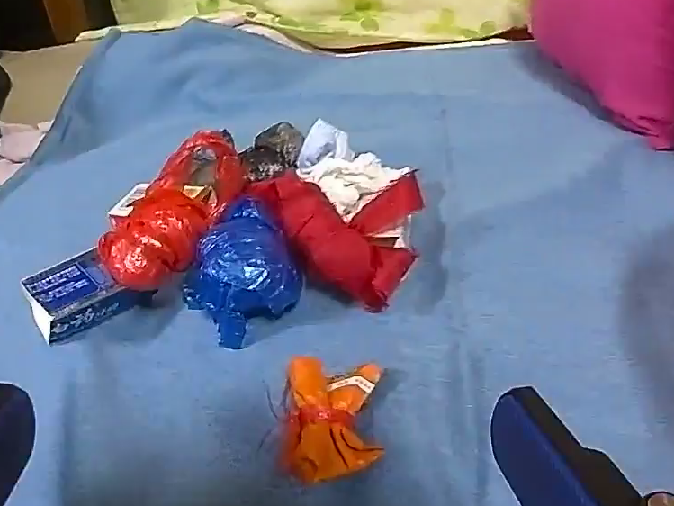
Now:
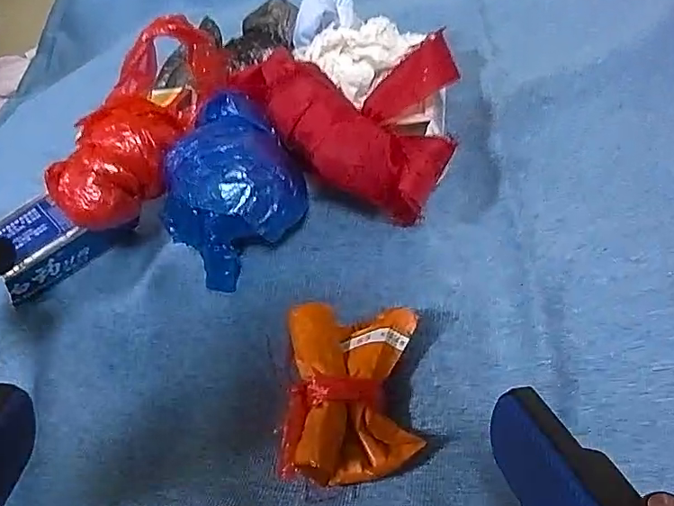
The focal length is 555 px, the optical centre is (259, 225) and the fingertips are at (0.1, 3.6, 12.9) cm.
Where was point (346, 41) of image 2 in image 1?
[341, 170]
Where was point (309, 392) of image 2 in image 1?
[305, 414]
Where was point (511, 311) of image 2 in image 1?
[447, 373]
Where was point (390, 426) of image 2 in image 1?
[359, 441]
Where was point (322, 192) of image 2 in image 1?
[313, 281]
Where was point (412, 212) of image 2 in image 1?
[380, 302]
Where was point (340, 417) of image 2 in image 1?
[325, 433]
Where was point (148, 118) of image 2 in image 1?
[187, 209]
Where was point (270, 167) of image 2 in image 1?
[281, 259]
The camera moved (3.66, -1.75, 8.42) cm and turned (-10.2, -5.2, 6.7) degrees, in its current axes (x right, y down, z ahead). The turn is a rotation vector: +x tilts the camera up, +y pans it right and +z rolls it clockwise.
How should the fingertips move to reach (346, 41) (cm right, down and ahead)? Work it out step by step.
In image 1: (341, 170)
Lens distortion: too large to triangulate
Depth by eye ≈ 29.0 cm
Right of the camera ≈ 4.8 cm
Down from the camera ≈ -10.1 cm
From the fingertips = (right, down, depth) − fingertips = (4.8, -10.1, 29.0) − (0.1, 3.6, 12.9) = (4.7, -13.7, 16.1) cm
Would the fingertips close on that exact spot? no
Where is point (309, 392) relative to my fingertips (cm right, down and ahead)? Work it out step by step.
In image 1: (305, 414)
Lens distortion: small
Without the rotation = (305, 414) rotated by (10.2, 5.2, -6.7) degrees = (369, 302)
Parallax in y = 302 − 392 = -90 px
Pixels from centre = 302 − 225 = 77 px
Depth = (focal length × move down − pixels from centre × move ahead) ÷ parallax = (555 × (-1.75) − 77 × 8.42) ÷ (-90) = (-971.25 − 648.34) ÷ (-90) = -1619.59 ÷ (-90) = 18.0 cm
Right of the camera ≈ 1.7 cm
Down from the camera ≈ 5.6 cm
From the fingertips = (right, down, depth) − fingertips = (1.7, 5.6, 18.0) − (0.1, 3.6, 12.9) = (1.6, 2.0, 5.1) cm
Would the fingertips close on that exact spot? no
